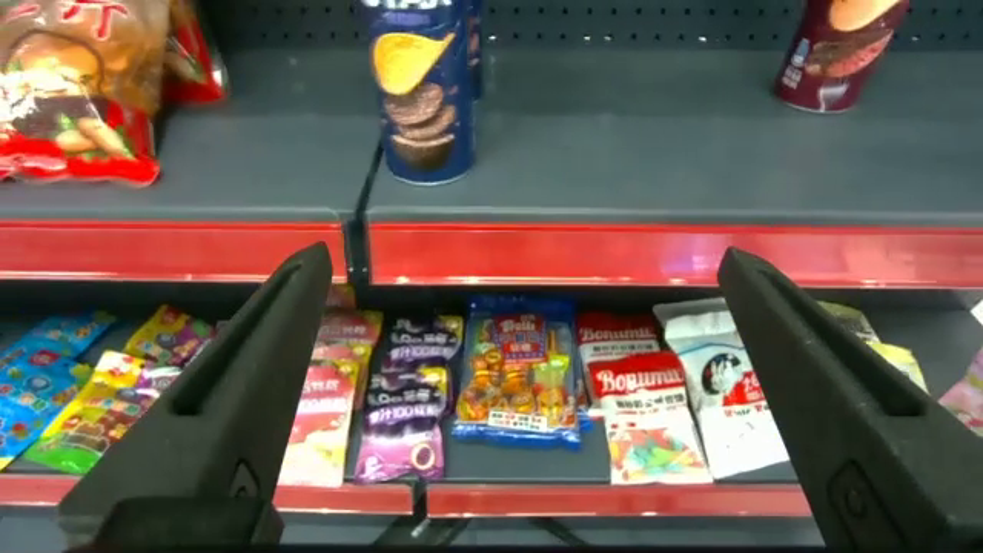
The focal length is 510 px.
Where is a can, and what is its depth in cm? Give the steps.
Position in the image: (848, 28)
Endpoints: (797, 31), (874, 63)
Apparent span = sqrt((874 - 797)^2 + (63 - 31)^2) = 83 px
True span: about 6.2 cm
Depth = focal length * true span / apparent span = 510 * 6.2 / 83 = 38.1 cm
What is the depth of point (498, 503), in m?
0.618
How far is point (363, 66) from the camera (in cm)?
49.1
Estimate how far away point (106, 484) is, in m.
0.065
